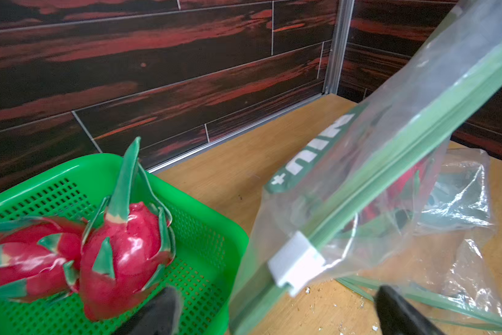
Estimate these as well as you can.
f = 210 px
Prompt: Hey, if I want the gripper to keep clear of the green basket at (44, 330), should it head down or up in the picture?
Response: up

Prompt: Does steering the gripper right carry it away from the green basket at (44, 330)?
Response: yes

Prompt: Is a 20cm forward movement of the gripper going to overshoot the red dragon fruit at (34, 236) with the fingertips?
Response: yes

Prompt: Which way — right or left — should the gripper move to line up with the red dragon fruit at (34, 236)?
Response: left

